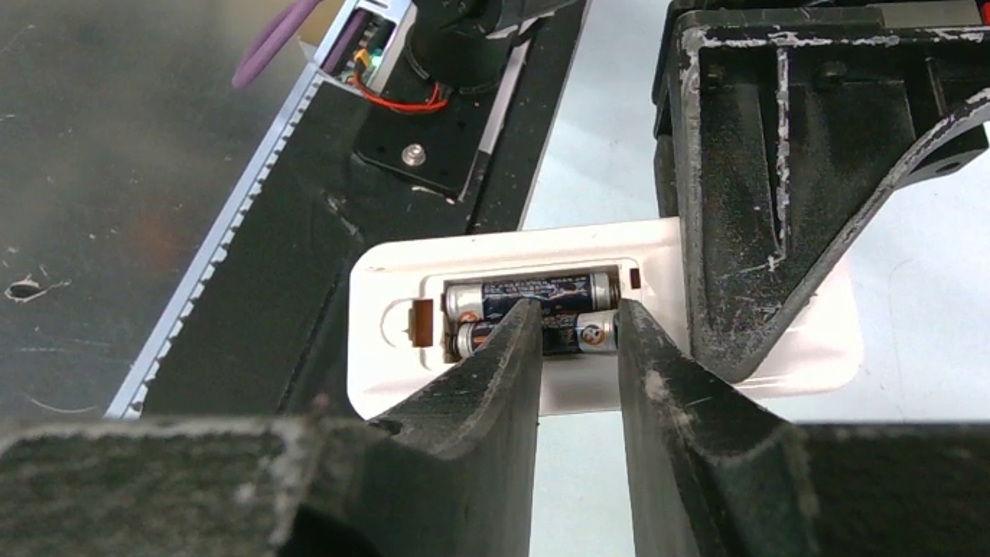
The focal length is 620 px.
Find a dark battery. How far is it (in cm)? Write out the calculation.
Location: (573, 293)
Edges: (444, 305), (618, 289)
Size in pixels = √((618 - 444)² + (305 - 289)²) = 175 px
Real size ≈ 4.5 cm
Depth = focal length × real size / size in pixels = 620 × 4.5 / 175 = 15.9 cm
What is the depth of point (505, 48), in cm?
40.3
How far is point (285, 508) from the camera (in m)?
0.032
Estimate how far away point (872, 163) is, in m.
0.149
